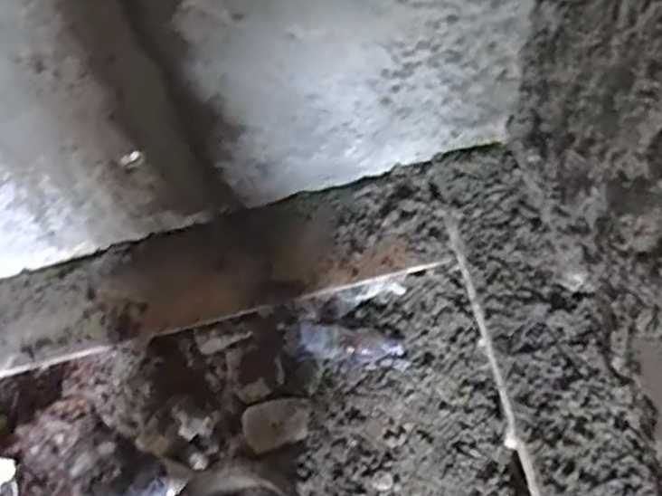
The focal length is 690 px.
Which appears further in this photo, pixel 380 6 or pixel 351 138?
pixel 351 138

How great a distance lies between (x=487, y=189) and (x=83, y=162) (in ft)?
2.60

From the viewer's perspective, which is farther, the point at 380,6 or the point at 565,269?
the point at 565,269

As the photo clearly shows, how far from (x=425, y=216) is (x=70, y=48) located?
740 millimetres

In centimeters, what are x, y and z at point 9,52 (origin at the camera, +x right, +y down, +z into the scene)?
(-45.6, -27.7, 97.1)

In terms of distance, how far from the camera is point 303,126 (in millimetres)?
1274

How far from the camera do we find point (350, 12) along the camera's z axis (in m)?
1.04

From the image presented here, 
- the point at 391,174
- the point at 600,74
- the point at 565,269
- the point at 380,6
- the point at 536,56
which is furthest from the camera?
the point at 391,174

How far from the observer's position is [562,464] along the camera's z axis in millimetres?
1161

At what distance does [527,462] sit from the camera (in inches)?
46.25

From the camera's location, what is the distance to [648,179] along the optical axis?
86.2cm

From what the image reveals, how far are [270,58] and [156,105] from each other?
214mm

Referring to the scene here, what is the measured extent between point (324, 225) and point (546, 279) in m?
0.46

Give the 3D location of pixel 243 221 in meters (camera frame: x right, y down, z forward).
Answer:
(-0.192, -0.059, 1.505)

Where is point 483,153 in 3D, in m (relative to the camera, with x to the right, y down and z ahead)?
(0.324, -0.201, 1.457)

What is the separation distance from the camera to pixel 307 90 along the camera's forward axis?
46.63 inches

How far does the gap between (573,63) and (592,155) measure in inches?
5.46

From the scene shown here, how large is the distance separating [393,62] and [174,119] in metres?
0.39

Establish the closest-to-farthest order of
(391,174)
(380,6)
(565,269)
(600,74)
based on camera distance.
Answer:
(600,74)
(380,6)
(565,269)
(391,174)

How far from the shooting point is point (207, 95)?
1.15 m

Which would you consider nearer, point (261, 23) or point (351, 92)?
point (261, 23)

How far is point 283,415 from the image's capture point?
138.1 cm

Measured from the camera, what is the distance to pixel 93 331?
57.63 inches
